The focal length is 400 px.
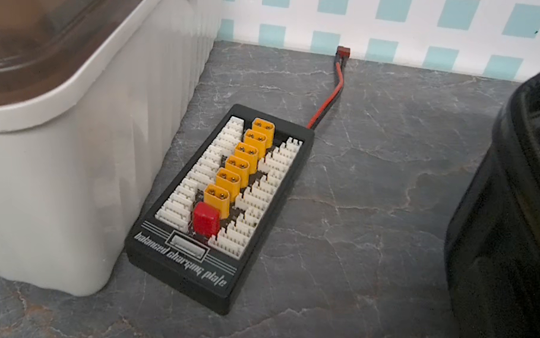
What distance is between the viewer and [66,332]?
19.3 cm

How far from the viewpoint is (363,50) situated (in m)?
0.441

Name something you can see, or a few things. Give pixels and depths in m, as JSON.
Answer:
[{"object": "black charging plate", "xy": [219, 208], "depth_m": 0.233}]

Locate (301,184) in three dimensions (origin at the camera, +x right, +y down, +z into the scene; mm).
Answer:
(20, 9, 286)

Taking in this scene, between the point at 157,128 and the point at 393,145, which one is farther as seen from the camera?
the point at 393,145

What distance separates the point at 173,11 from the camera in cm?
22.3

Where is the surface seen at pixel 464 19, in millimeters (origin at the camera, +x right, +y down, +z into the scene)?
(184, -137, 415)

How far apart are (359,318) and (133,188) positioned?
5.40 inches

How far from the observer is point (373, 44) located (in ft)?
1.435

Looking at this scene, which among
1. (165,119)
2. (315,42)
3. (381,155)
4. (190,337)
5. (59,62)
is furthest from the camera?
(315,42)

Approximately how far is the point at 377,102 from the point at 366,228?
13.5 cm

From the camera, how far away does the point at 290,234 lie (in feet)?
0.839

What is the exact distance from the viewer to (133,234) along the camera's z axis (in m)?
0.217

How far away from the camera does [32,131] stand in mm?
122

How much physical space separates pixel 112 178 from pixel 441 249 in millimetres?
199

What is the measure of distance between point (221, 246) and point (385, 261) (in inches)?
3.88

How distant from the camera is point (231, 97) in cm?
34.2

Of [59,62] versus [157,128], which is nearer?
[59,62]
